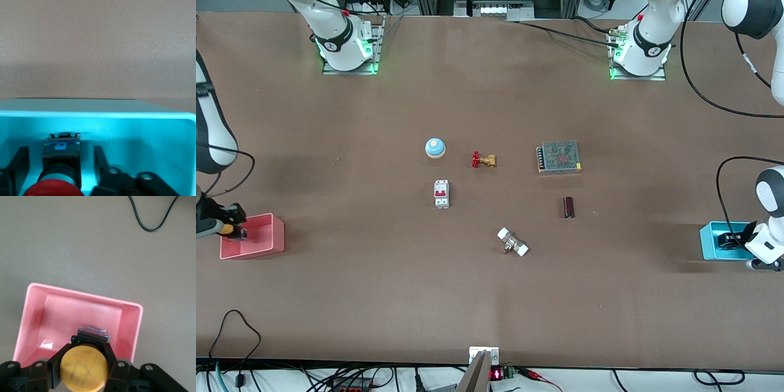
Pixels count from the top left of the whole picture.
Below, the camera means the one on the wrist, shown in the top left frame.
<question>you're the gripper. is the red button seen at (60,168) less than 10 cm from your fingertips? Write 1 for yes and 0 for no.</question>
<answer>1</answer>
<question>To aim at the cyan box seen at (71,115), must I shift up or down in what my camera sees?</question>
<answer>up</answer>
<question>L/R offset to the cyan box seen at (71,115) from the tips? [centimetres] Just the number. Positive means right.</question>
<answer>1.0</answer>
